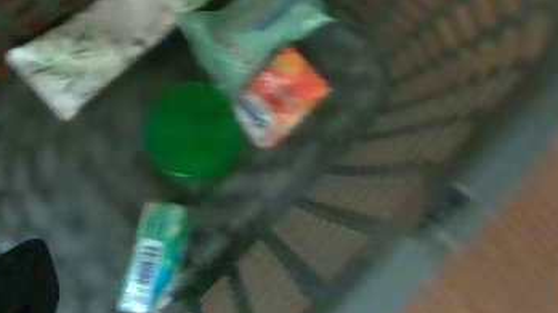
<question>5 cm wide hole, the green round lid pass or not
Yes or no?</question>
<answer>no</answer>
